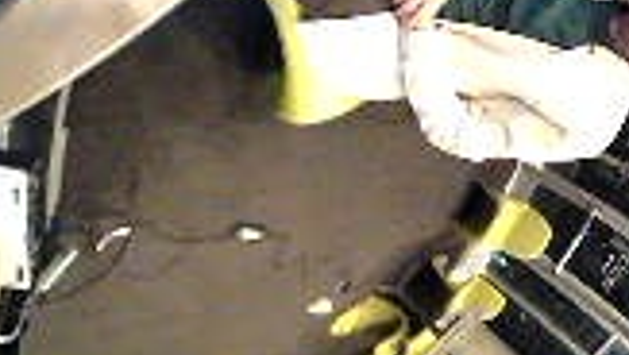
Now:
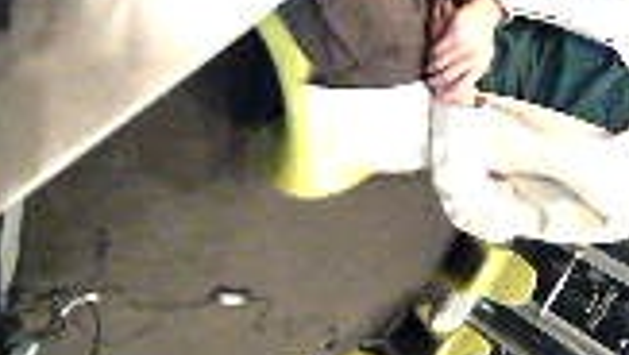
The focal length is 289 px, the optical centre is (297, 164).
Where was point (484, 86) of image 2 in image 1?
[444, 15]
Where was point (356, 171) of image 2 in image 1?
[346, 99]
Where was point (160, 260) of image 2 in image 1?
[185, 196]
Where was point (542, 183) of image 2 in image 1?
[505, 101]
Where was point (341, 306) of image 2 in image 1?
[356, 249]
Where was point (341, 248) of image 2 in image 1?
[353, 191]
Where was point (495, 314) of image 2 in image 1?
[511, 269]
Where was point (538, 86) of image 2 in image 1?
[495, 13]
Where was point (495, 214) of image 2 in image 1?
[465, 131]
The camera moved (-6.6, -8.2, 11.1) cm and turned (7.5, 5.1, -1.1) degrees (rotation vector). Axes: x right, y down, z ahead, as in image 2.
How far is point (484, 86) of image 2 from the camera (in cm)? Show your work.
In image 1: (444, 15)
Lens distortion: too large to triangulate
Depth by eye ≈ 41.5 cm
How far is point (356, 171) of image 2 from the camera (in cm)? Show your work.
In image 1: (346, 99)
Lens distortion: small
Corrected for the turn = (346, 99) rotated by (-7.5, -5.1, 1.1) degrees = (320, 139)
Parallax in x = 320 − 356 = -36 px
Pixels from centre = 320 − 297 = 23 px
Depth = (focal length × move right − pixels from centre × move ahead) ÷ parallax = (289 × (-6.6) − 23 × 11.1) ÷ (-36) = (-1907.4 − 255.3) ÷ (-36) = -2162.7 ÷ (-36) = 60.1 cm
